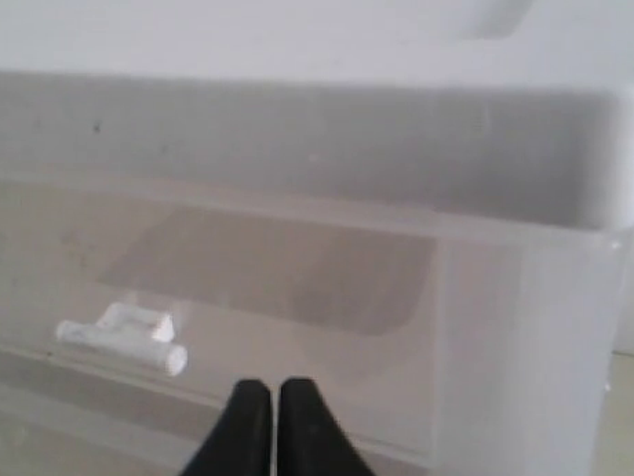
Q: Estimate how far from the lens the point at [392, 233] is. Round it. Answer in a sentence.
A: Along the camera's viewing axis, the point at [392, 233] is 10 centimeters out.
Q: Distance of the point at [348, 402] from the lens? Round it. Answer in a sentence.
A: The estimated depth of the point at [348, 402] from the camera is 14 centimeters.
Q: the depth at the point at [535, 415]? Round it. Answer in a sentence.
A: Along the camera's viewing axis, the point at [535, 415] is 12 centimeters out.
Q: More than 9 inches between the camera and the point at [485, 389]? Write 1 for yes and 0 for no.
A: 0
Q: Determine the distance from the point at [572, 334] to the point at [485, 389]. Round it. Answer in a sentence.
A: Between the point at [572, 334] and the point at [485, 389], the distance is 2 centimeters.
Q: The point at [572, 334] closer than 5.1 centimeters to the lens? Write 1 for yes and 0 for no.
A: 0
